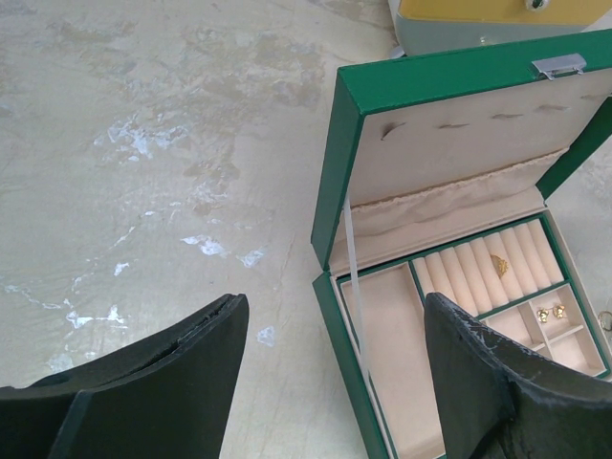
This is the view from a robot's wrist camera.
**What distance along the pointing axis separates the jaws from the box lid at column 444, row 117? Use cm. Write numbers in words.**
Thirteen centimetres

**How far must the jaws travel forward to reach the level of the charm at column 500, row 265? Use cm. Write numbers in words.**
Fourteen centimetres

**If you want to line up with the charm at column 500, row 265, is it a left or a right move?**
Right

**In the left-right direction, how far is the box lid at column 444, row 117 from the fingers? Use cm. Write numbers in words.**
Six centimetres right

